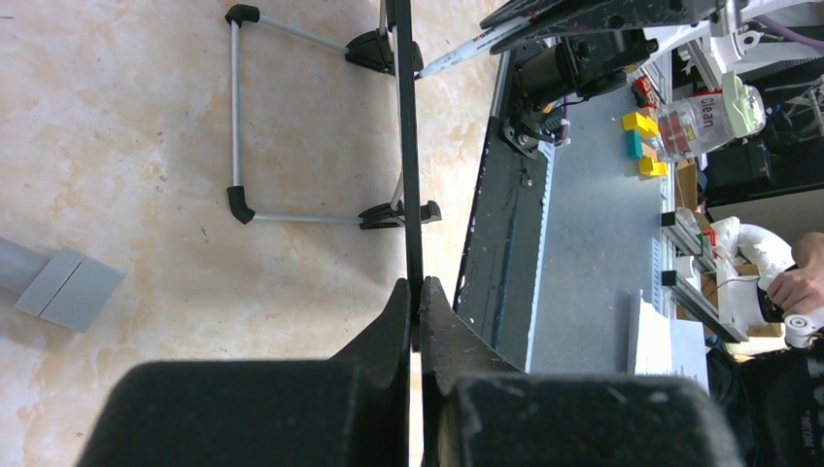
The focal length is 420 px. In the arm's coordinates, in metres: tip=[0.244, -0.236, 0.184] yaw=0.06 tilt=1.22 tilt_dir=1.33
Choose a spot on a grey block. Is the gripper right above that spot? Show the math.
Grey block: pixel (78, 302)
Where the gripper would land: (254, 311)
Offset right in the picture ≈ -0.093 m
Offset up in the picture ≈ -0.002 m
Picture right, in the arm's axes = (cos(yaw), sin(yaw)) = (cos(0.06), sin(0.06)) = (0.998, 0.060)
Picture up, in the arm's axes = (-sin(yaw), cos(yaw)) = (-0.060, 0.998)
Move = offset right * picture right + offset up * picture up = -0.093 * (0.998, 0.060) + (-0.002) * (-0.060, 0.998) = (-0.093, -0.008) m
Goal = tip + move = (0.244, -0.236) + (-0.093, -0.008) = (0.151, -0.244) m
Distance to move = sqrt((-0.093)^2 + (-0.008)^2) = 0.093 m
Lined up (within 0.02 m)? 0.093 >= 0.02, so no
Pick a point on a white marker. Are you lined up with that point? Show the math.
White marker: pixel (496, 33)
Where the gripper would land: (254, 311)
Offset right in the picture ≈ 0.082 m
Offset up in the picture ≈ 0.167 m
Picture right, in the arm's axes = (cos(yaw), sin(yaw)) = (cos(0.06), sin(0.06)) = (0.998, 0.060)
Picture up, in the arm's axes = (-sin(yaw), cos(yaw)) = (-0.060, 0.998)
Move = offset right * picture right + offset up * picture up = 0.082 * (0.998, 0.060) + 0.167 * (-0.060, 0.998) = (0.072, 0.172) m
Goal = tip + move = (0.244, -0.236) + (0.072, 0.172) = (0.316, -0.064) m
Distance to move = sqrt(0.072^2 + 0.172^2) = 0.186 m
Lined up (within 0.02 m)? 0.186 >= 0.02, so no
